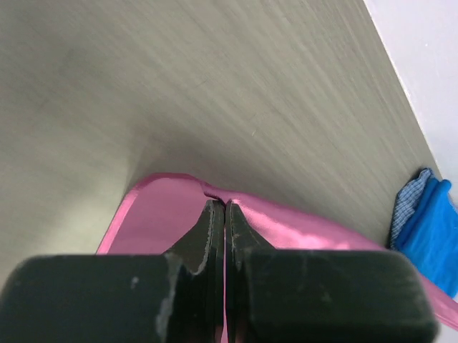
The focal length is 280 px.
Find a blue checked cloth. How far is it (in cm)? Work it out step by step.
Location: (408, 198)
Edge pixels: (390, 237), (423, 169)
Size in pixels = sqrt((423 - 390)^2 + (237 - 169)^2) = 76 px
True size ≈ 13.5 cm
Distance from the camera = focal length * true size / size in pixels = 280 * 13.5 / 76 = 49.7 cm
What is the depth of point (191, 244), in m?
0.089
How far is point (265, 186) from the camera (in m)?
0.313
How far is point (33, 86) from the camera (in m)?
0.187
